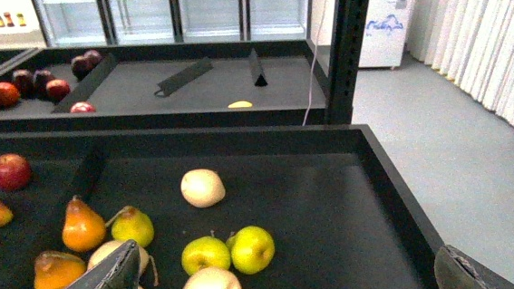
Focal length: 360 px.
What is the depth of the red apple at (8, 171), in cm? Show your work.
Real span ≈ 7.9 cm
Edges: (3, 155), (15, 189)
Span in pixels = √((15 − 3)² + (189 − 155)²) = 36 px
Distance = focal length × real span ÷ span in pixels = 360 × 7.9 ÷ 36 = 79.0 cm
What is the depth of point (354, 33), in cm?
73.3
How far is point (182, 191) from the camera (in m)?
0.730
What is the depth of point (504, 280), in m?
0.082
